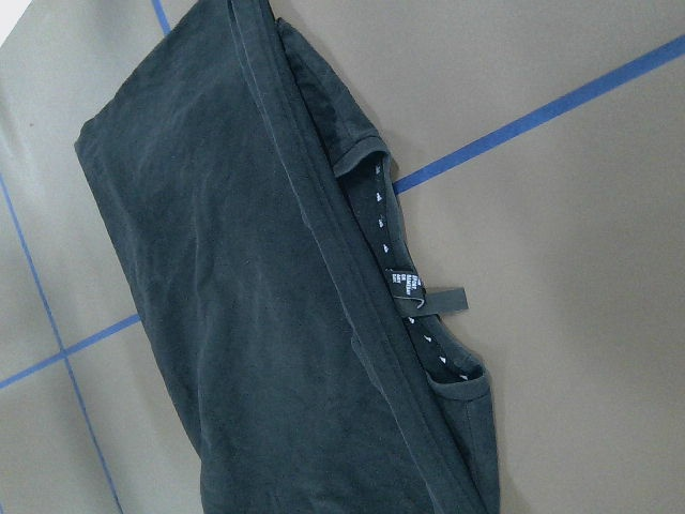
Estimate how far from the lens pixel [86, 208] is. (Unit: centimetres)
60cm
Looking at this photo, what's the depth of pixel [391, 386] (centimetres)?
38cm
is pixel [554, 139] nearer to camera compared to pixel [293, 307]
yes
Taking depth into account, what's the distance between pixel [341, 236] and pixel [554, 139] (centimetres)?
17cm
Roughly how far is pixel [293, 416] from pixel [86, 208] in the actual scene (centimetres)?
37cm
